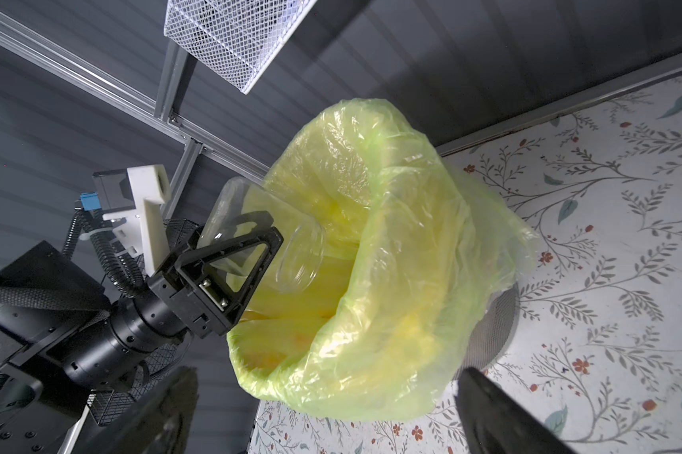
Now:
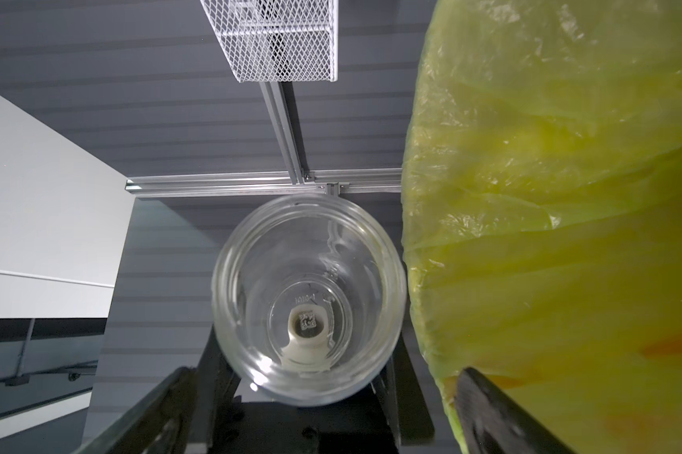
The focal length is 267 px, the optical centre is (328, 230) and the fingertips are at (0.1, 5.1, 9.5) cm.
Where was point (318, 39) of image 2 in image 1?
[245, 68]
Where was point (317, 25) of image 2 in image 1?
[249, 62]
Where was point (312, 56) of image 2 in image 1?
[236, 72]
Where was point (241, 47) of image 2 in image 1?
[182, 25]
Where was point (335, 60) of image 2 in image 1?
[251, 85]
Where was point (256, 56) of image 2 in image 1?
[192, 38]
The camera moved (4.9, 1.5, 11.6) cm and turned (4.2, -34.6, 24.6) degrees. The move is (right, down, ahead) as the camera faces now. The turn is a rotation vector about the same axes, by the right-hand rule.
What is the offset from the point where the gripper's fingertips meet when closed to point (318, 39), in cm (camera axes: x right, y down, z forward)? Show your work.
Match in image 1: (245, 68)
Lens distortion: small
Corrected for the turn = (245, 68) rotated by (-4.2, 34.6, -24.6) degrees = (355, 114)
Shift in y = 114 - 39 = 75 px
Pixels from centre = 114 - 230 = -116 px
Depth = (focal length · move down - pixels from centre · move ahead) / shift = (267 · 1.5 - (-116) · 11.6) / 75 = (400.5 - (-1345.6)) / 75 = 1746.1 / 75 = 23.3 cm
Right of the camera ≈ -0.9 cm
Down from the camera ≈ -15.6 cm
Offset = (right, down, depth) - fingertips = (-0.9, -15.6, 23.3) - (0.1, 5.1, 9.5) = (-1.0, -20.7, 13.8) cm
Would the fingertips close on that exact spot? no
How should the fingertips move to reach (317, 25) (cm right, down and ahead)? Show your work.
Match in image 1: (249, 62)
Lens distortion: small
Corrected for the turn = (249, 62) rotated by (-4.2, 34.6, -24.6) degrees = (356, 107)
Shift in y = 107 - 25 = 82 px
Pixels from centre = 107 - 230 = -123 px
Depth = (focal length · move down - pixels from centre · move ahead) / shift = (267 · 1.5 - (-123) · 11.6) / 82 = (400.5 - (-1426.8)) / 82 = 1827.3 / 82 = 22.3 cm
Right of the camera ≈ -0.9 cm
Down from the camera ≈ -16.0 cm
Offset = (right, down, depth) - fingertips = (-0.9, -16.0, 22.3) - (0.1, 5.1, 9.5) = (-1.0, -21.1, 12.8) cm
Would the fingertips close on that exact spot? no
